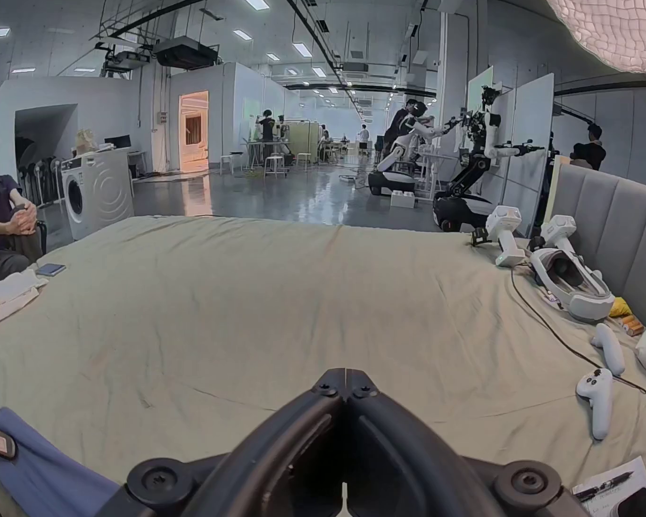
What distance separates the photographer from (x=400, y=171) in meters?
3.90

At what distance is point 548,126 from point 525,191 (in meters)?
0.77

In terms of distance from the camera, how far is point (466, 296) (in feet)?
1.79

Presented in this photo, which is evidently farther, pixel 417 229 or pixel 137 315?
pixel 417 229

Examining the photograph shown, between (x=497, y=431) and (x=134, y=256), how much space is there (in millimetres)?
950

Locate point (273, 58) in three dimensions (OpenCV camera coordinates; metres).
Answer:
(-1.465, -5.371, 5.888)

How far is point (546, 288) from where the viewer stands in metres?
0.54

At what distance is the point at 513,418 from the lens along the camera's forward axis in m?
0.26

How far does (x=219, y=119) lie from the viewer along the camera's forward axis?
6.03 metres

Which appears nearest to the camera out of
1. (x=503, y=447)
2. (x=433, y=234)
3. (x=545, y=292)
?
(x=503, y=447)

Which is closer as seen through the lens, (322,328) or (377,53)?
(322,328)

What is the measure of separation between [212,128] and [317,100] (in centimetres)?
284.1

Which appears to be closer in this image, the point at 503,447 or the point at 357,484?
the point at 357,484

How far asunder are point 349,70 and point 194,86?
415.7 cm

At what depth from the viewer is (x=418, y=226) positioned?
2646 millimetres

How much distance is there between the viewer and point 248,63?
19.586ft

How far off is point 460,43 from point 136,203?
6.97 metres

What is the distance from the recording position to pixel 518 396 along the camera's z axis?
28.9 cm

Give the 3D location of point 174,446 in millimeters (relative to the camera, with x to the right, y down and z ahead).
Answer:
(-182, 220, 237)

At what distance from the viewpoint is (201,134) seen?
254.66 inches

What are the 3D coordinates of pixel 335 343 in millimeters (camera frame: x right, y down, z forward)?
(18, 139, 422)

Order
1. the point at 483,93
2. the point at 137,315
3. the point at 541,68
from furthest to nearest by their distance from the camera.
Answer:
the point at 541,68 > the point at 483,93 > the point at 137,315

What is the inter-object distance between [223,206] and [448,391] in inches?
140.22
